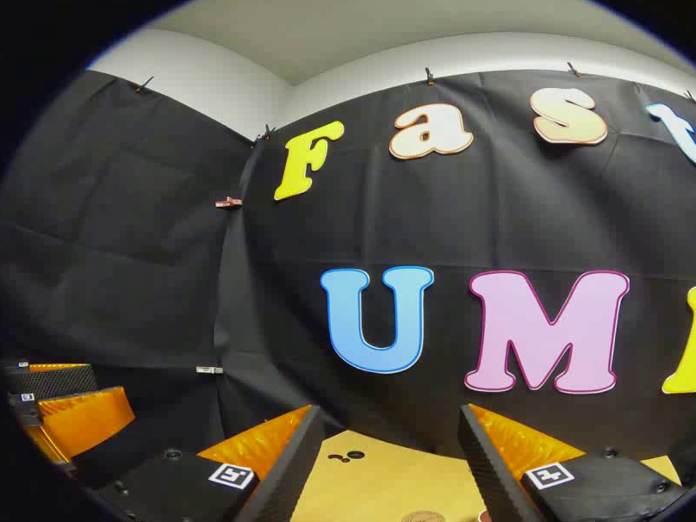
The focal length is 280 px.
what's the real distance the surface at (286, 316) to the surface at (201, 409)
[centimeters] Number only.
52.7
What depth would a depth sensor at the camera report for the surface at (173, 220) in centimeters? Number only.
79.3
Distance to the surface at (201, 409) exceeds distance to the surface at (529, 392) by how much in centimeters? Number only.
32.3
Compute the depth of the surface at (530, 201) in camera coordinates. [centimeters] Number only.
49.9
From this vantage point, how far off is the surface at (286, 316) in centimeters? Number only.
86.5
